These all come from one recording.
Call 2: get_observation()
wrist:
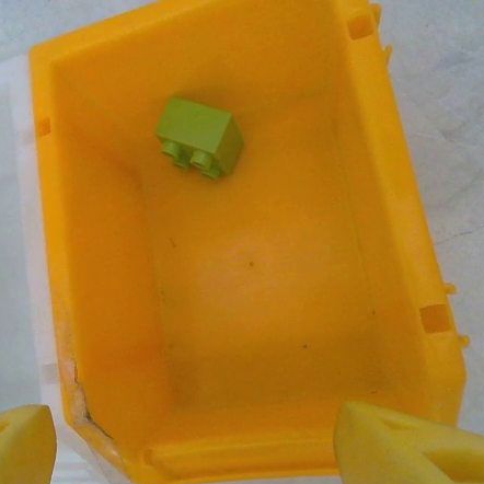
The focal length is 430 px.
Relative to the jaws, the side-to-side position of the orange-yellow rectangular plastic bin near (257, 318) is 0.03 meters right.
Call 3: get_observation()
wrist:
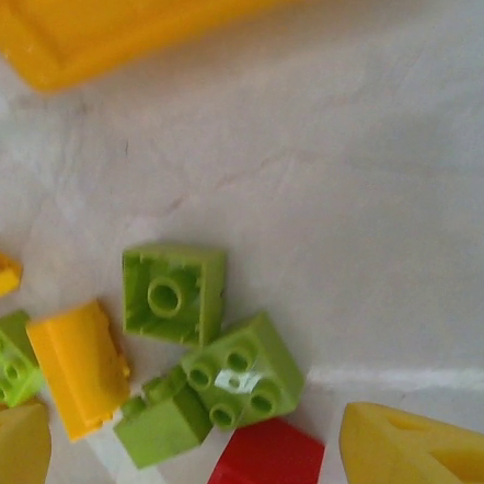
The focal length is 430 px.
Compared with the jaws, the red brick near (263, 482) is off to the right.
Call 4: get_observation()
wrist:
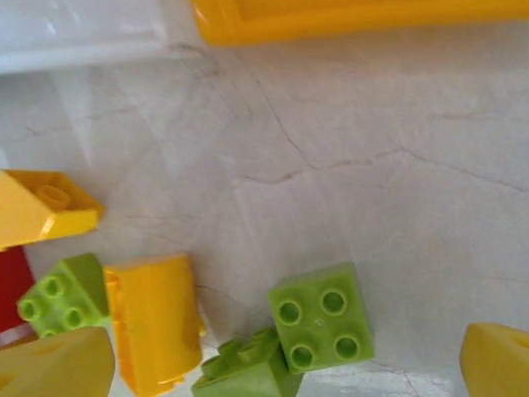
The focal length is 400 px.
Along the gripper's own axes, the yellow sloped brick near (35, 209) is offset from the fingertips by 0.10 meters left, 0.00 meters up and 0.07 meters forward.
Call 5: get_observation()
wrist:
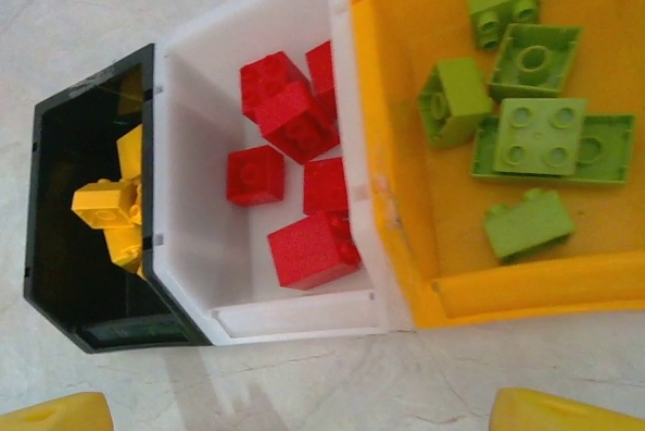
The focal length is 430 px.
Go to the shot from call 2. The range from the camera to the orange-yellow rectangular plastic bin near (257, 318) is 0.20 meters.
